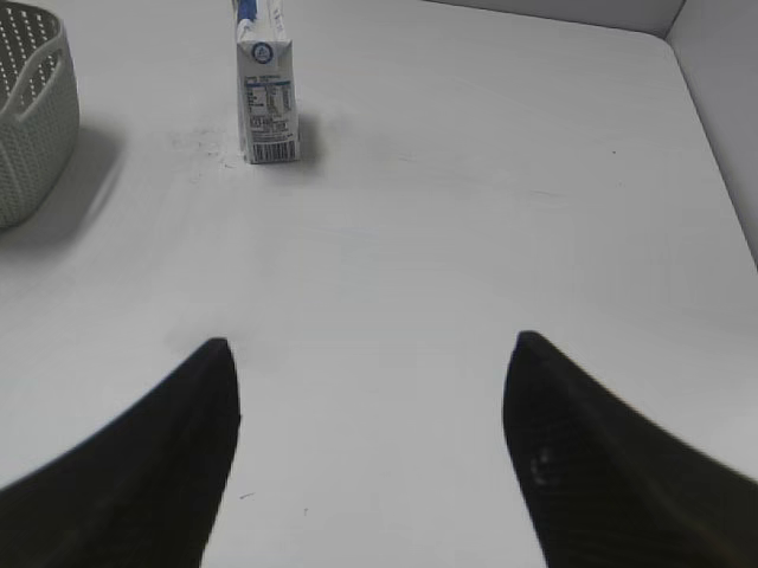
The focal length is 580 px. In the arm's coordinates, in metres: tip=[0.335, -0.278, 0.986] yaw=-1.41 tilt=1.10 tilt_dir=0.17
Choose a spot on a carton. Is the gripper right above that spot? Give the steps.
Carton: pixel (267, 99)
Spot straight below the gripper: below the picture
Gap right in the picture ≈ -0.072 m
Gap up in the picture ≈ 0.290 m
Picture right, in the arm's axes = (cos(yaw), sin(yaw)) = (cos(-1.41), sin(-1.41)) = (0.160, -0.987)
Picture up, in the arm's axes = (-sin(yaw), cos(yaw)) = (0.987, 0.160)
Move = gap right × picture right + gap up × picture up = -0.072 × (0.160, -0.987) + 0.290 × (0.987, 0.160) = (0.275, 0.117) m
Goal = tip + move = (0.335, -0.278) + (0.275, 0.117) = (0.610, -0.161) m
Distance to move = √(0.275² + 0.117²) = 0.299 m
Lined up (within 0.02 m)? 0.299 ≥ 0.02, so no
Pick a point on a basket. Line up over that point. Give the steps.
Basket: pixel (34, 107)
Spot straight below the gripper: below the picture
Gap right in the picture ≈ -0.203 m
Gap up in the picture ≈ 0.243 m
Picture right, in the arm's axes = (cos(yaw), sin(yaw)) = (cos(-1.41), sin(-1.41)) = (0.160, -0.987)
Picture up, in the arm's axes = (-sin(yaw), cos(yaw)) = (0.987, 0.160)
Move = gap right × picture right + gap up × picture up = -0.203 × (0.160, -0.987) + 0.243 × (0.987, 0.160) = (0.207, 0.239) m
Goal = tip + move = (0.335, -0.278) + (0.207, 0.239) = (0.542, -0.039) m
Distance to move = √(0.207² + 0.239²) = 0.316 m
Lined up to begin with (within 0.02 m)? 0.316 ≥ 0.02, so no
